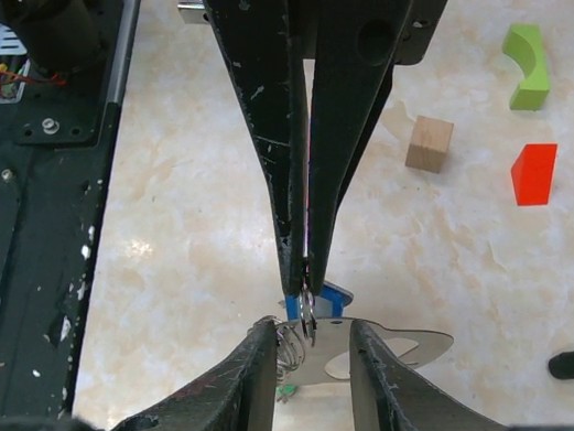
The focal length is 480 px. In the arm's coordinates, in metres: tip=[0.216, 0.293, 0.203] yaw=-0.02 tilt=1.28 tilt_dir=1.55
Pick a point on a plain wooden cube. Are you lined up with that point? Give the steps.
Plain wooden cube: pixel (431, 137)
Where the gripper would land if it went straight down: (313, 355)
Gap right in the image ≈ 0.090 m
Gap up in the image ≈ 0.203 m
Image right, in the arm's axes = (cos(yaw), sin(yaw)) = (cos(-0.02), sin(-0.02)) = (1.000, -0.020)
Image up, in the arm's axes = (-sin(yaw), cos(yaw)) = (0.020, 1.000)
Move = gap right × image right + gap up × image up = 0.090 × (1.000, -0.020) + 0.203 × (0.020, 1.000) = (0.094, 0.201) m
Goal = tip + move = (0.216, 0.293) + (0.094, 0.201) = (0.310, 0.494) m
Distance to move = √(0.094² + 0.201²) = 0.222 m
Lined up (within 0.02 m)? 0.222 ≥ 0.02, so no
